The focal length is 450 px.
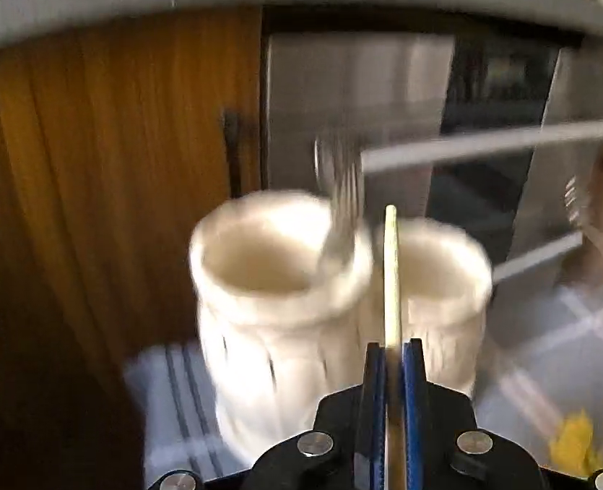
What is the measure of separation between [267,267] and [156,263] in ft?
0.663

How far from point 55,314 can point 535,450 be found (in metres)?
0.420

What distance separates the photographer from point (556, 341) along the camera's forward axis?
13.49 inches

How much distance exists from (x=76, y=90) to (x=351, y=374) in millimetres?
271

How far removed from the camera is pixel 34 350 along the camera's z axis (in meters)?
0.376

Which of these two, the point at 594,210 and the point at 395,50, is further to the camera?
the point at 594,210

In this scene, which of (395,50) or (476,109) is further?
(476,109)

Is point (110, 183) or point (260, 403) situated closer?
point (260, 403)

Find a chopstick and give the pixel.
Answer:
[393, 277]

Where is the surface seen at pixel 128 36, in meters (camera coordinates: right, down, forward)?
(-0.132, -0.147, 0.282)

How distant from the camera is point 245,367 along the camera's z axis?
19.4cm

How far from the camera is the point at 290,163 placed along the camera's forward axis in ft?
1.330

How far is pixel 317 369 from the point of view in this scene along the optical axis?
19.4 cm

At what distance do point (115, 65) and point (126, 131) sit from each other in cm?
5.3

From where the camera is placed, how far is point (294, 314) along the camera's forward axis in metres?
0.176

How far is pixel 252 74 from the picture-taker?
0.342 m

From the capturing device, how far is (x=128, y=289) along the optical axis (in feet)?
1.301

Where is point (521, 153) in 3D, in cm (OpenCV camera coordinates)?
(29.6, -12.7, 54.4)
